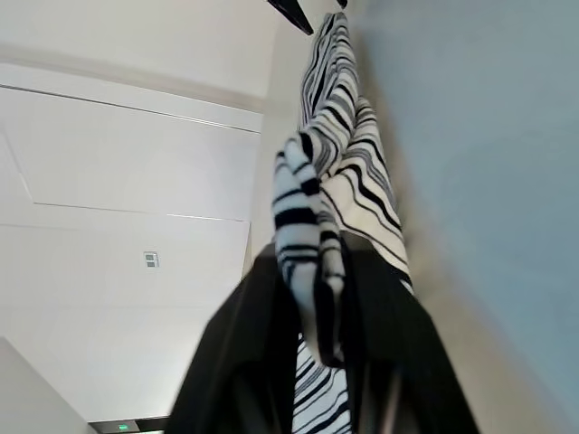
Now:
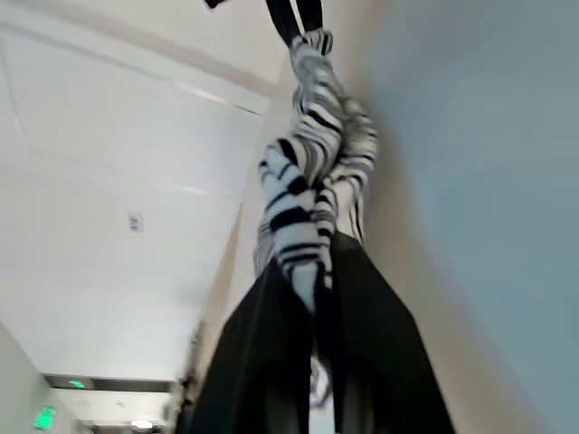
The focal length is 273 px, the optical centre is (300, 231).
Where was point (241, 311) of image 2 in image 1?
on the gripper
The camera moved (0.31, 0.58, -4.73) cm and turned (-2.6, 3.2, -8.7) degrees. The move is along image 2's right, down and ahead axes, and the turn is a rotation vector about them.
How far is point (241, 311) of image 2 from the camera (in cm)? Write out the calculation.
Same point in image 1: it moves with the camera, so can't triangulate
Depth by eye ≈ 6.2 cm
